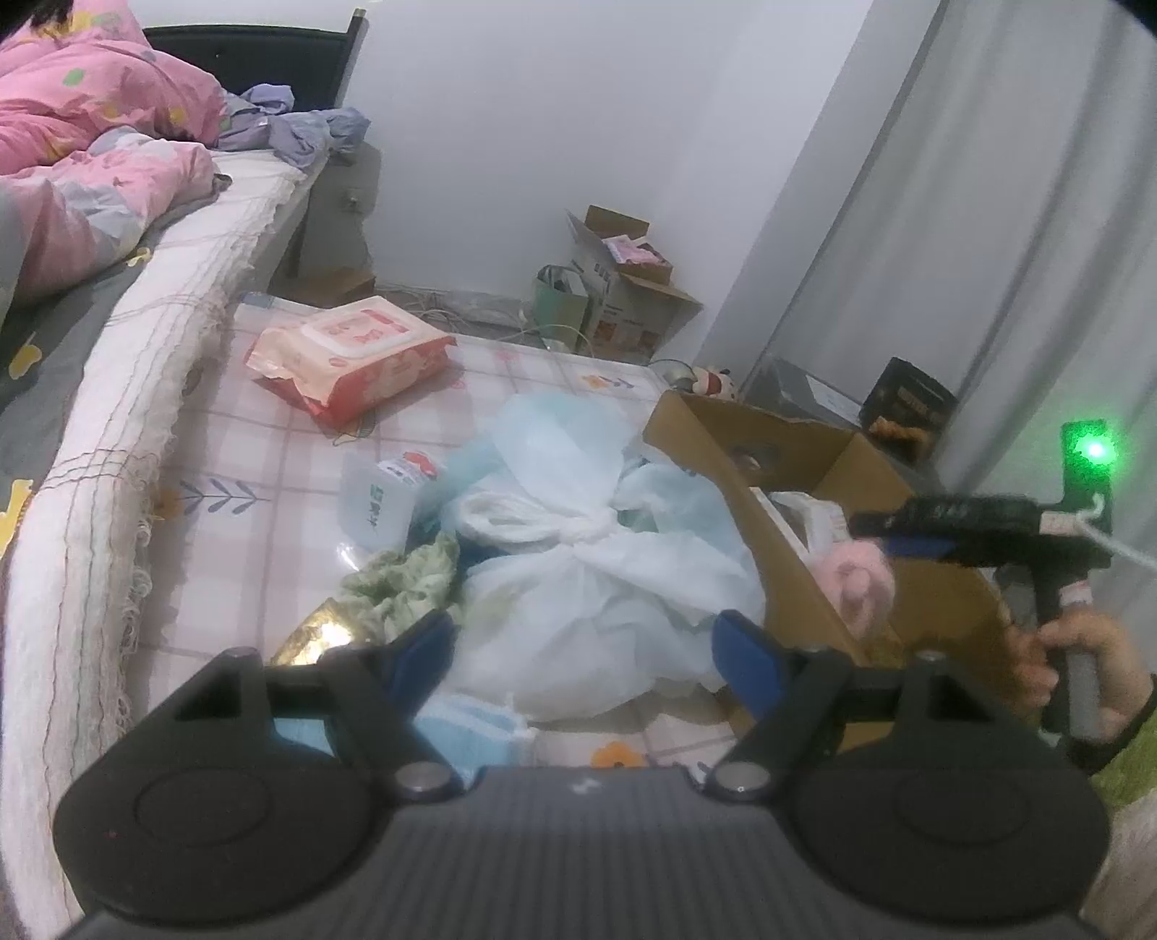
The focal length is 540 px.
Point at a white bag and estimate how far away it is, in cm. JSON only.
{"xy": [596, 608], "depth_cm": 27.6}
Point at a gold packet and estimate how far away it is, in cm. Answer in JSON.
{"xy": [327, 627], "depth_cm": 24.9}
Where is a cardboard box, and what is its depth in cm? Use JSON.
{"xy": [633, 312], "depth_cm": 178.2}
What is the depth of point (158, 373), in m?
0.29
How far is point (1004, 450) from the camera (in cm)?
106.5
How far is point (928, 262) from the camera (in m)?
1.26
